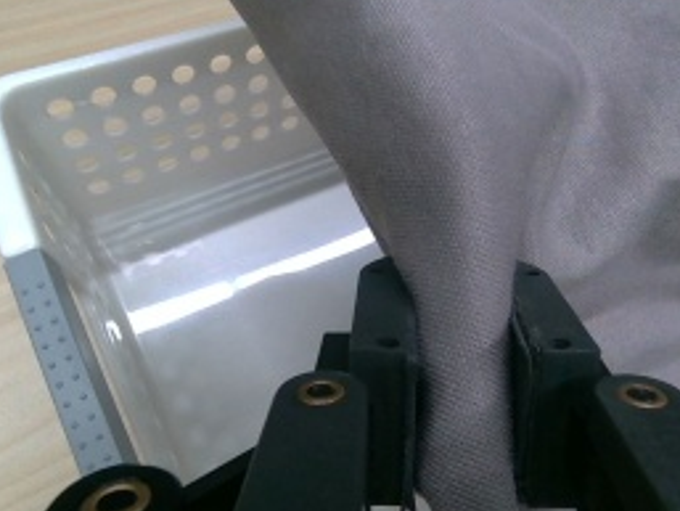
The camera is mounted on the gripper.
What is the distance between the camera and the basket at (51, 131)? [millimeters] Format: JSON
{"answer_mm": 222}
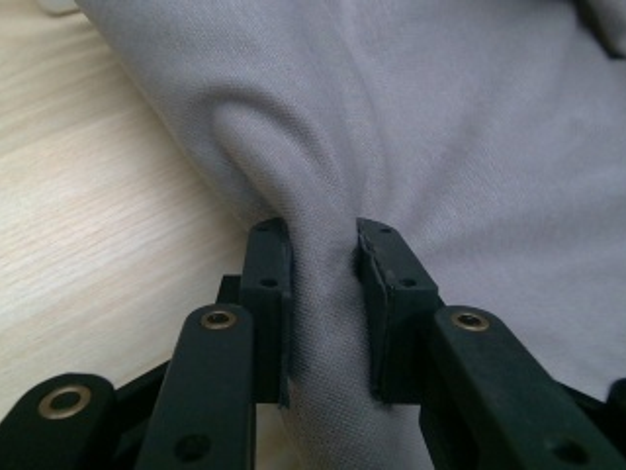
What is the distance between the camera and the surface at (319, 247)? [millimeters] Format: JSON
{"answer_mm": 93}
